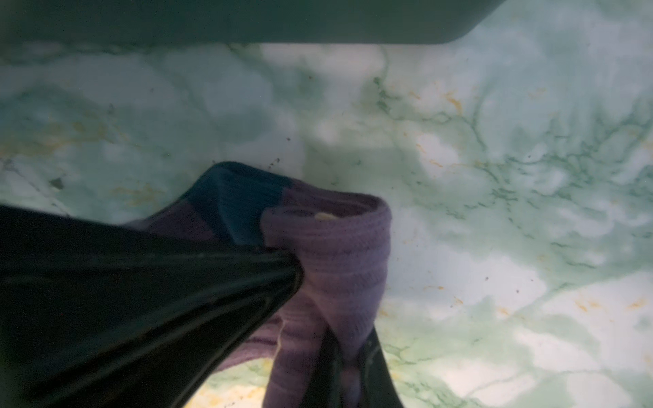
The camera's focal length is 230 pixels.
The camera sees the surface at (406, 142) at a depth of 10.7 cm.
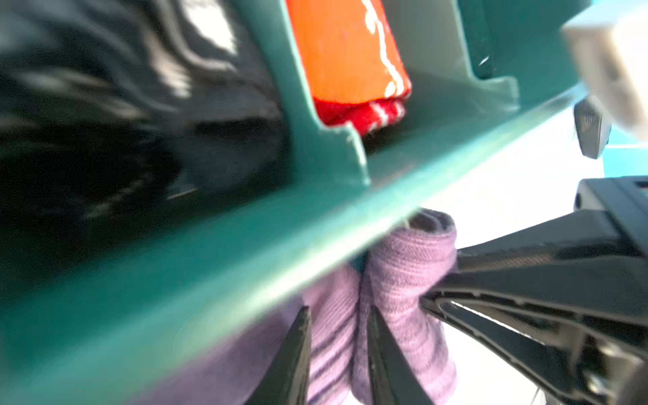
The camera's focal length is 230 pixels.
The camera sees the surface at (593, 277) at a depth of 7.2 cm.
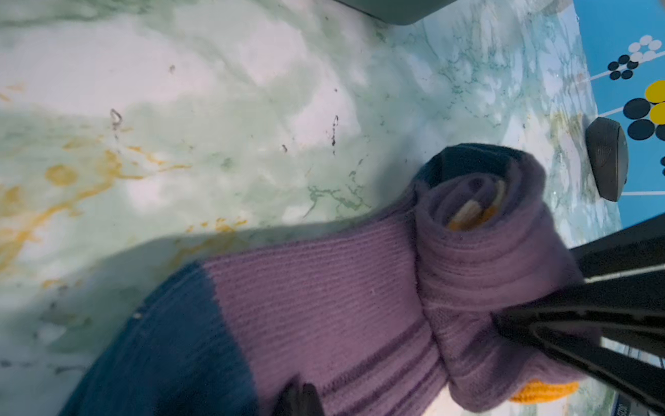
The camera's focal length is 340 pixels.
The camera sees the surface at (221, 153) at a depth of 9.4 cm.
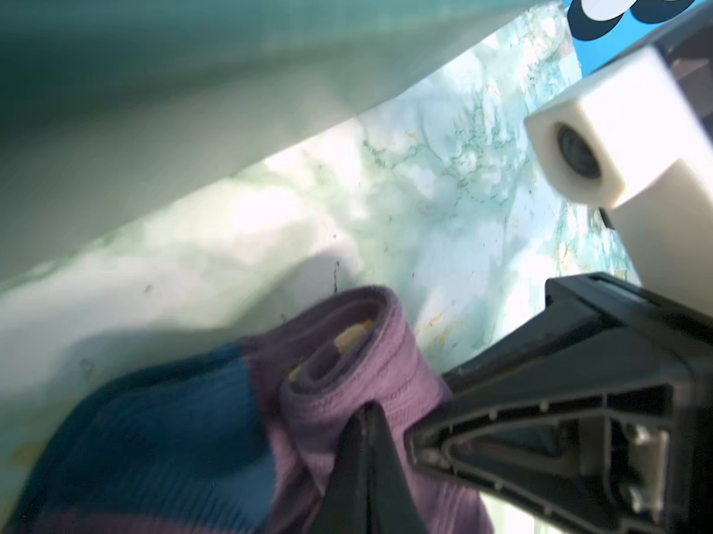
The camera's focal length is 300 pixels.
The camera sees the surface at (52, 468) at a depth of 6.9 cm.
